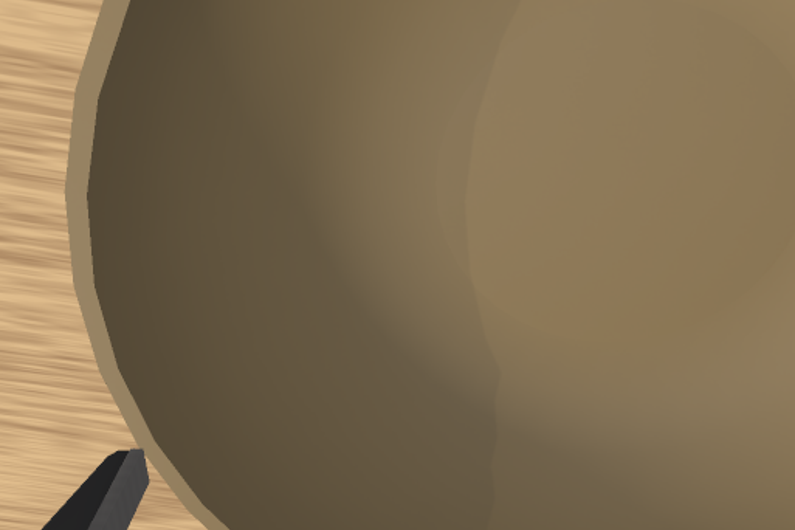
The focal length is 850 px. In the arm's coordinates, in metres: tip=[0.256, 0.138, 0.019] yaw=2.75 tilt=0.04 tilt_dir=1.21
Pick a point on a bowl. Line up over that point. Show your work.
Bowl: pixel (524, 189)
Spot straight below the gripper: (469, 158)
Offset right in the picture ~ 0.010 m
Offset up in the picture ~ -0.007 m
Picture right, in the arm's axes = (cos(yaw), sin(yaw)) = (cos(2.75), sin(2.75)) = (-0.924, 0.382)
Picture up, in the arm's axes = (-sin(yaw), cos(yaw)) = (-0.382, -0.924)
Move = offset right * picture right + offset up * picture up = 0.010 * (-0.924, 0.382) + (-0.007) * (-0.382, -0.924) = (-0.007, 0.010) m
Goal = tip + move = (0.256, 0.138) + (-0.007, 0.010) = (0.249, 0.148) m
Length of the move = sqrt((-0.007)**2 + 0.010**2) = 0.012 m
Lined up before moving (within 0.02 m)? 0.012 < 0.02, so yes
